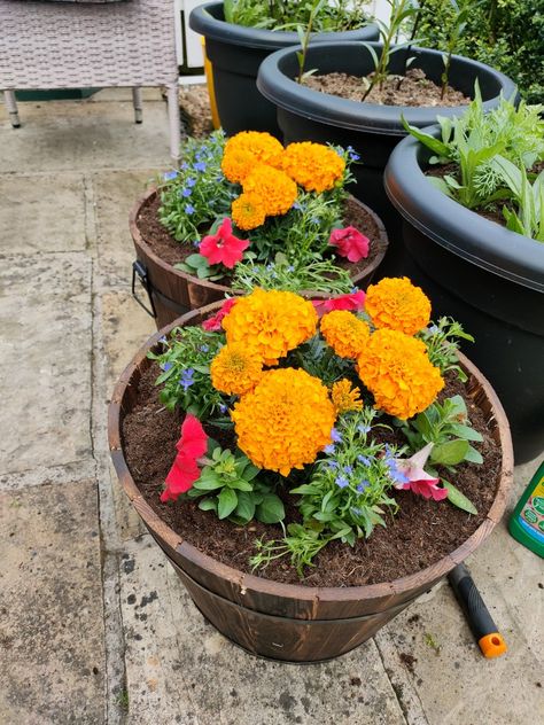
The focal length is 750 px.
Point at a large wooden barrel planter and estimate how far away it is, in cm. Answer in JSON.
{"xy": [295, 603], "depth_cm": 70.7}
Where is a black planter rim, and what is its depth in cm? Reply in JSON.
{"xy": [354, 108], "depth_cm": 119.9}
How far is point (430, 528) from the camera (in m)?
0.794
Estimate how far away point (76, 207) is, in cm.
175.3
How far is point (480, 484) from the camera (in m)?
0.832
